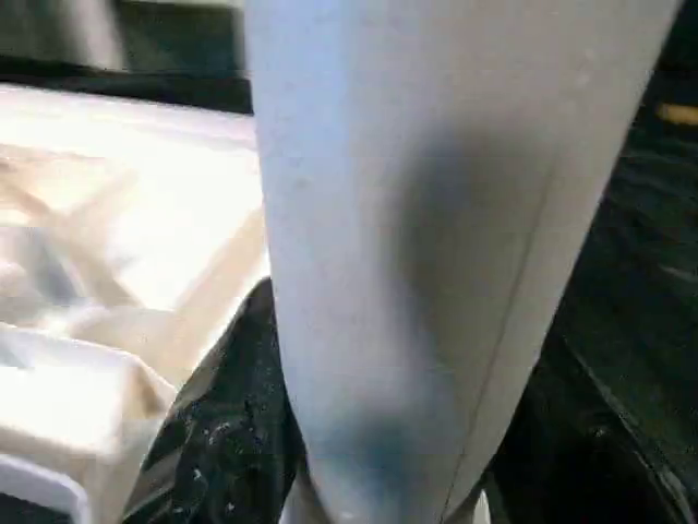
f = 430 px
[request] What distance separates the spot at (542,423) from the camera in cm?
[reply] 6.8
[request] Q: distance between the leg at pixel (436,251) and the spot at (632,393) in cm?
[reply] 26.4
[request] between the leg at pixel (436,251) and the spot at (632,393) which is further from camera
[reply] spot at (632,393)
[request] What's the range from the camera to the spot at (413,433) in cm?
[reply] 6.6
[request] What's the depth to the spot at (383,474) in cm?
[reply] 7.0
